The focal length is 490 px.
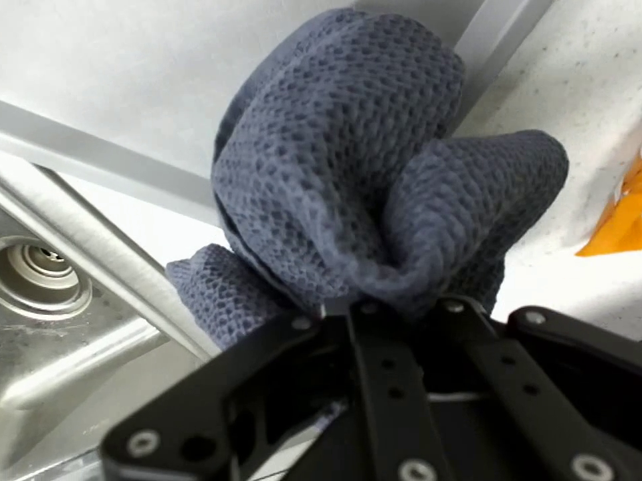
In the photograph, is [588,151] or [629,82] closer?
[629,82]

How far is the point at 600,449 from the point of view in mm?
76

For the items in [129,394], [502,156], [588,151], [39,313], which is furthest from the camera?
[39,313]

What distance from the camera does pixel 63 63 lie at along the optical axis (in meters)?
0.232

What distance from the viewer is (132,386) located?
19.53 inches

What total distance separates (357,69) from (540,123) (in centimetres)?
17.2

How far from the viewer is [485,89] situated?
0.802 feet

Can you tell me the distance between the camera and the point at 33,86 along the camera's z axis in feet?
0.781

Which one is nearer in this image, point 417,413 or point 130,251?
point 417,413

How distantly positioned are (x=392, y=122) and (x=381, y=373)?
0.240 feet

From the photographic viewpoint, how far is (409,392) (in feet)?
0.289

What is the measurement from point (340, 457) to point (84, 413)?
20.60 inches

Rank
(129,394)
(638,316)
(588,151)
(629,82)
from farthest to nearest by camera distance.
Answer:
(129,394), (638,316), (588,151), (629,82)

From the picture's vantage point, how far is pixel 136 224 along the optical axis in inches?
11.76

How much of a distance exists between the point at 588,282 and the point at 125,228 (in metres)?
0.312

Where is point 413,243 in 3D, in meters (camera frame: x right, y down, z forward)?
(0.024, 0.001, 0.127)

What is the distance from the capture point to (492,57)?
9.09 inches

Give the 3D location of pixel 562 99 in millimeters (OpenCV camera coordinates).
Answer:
(127, -75, 263)

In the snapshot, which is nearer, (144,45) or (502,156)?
(502,156)

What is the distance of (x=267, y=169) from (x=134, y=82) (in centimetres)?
14.9

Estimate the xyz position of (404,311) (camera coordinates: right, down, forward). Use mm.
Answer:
(21, 18, 125)

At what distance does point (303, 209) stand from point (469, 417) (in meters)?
0.063

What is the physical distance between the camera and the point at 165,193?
0.267 metres
